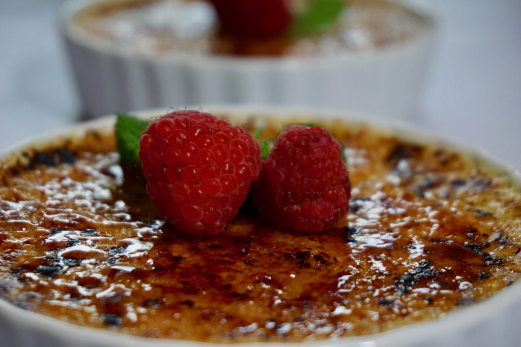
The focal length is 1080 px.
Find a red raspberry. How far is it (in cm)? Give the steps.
Pixel: (198, 169)
Opposite edges: (170, 113), (224, 224)
Apparent size = sqrt((224 - 170)^2 + (224 - 113)^2) = 123 px
True size: about 2.1 cm
Distance = focal length * true size / apparent size = 1080 * 2.1 / 123 = 18.4 cm
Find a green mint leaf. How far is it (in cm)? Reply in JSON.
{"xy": [129, 136], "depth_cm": 21.2}
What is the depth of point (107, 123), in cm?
23.3
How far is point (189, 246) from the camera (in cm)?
18.5
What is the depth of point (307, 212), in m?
0.185
